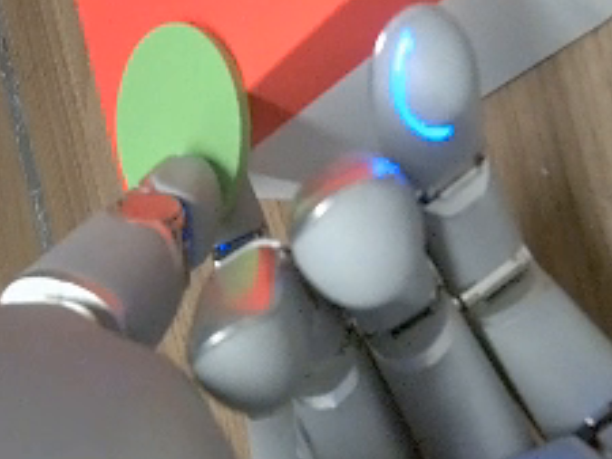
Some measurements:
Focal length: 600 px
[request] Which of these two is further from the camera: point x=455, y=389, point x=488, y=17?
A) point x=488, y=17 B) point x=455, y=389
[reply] A
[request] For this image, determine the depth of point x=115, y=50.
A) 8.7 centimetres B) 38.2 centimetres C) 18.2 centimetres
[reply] C
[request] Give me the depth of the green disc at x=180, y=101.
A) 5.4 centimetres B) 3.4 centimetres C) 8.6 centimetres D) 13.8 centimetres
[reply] D
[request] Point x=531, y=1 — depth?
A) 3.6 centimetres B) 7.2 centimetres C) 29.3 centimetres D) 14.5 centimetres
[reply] D
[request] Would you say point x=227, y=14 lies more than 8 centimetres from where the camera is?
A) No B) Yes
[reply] B
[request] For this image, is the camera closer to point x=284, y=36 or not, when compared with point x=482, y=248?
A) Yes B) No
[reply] B
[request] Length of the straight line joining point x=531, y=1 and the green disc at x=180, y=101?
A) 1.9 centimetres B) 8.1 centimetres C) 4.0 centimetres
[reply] B
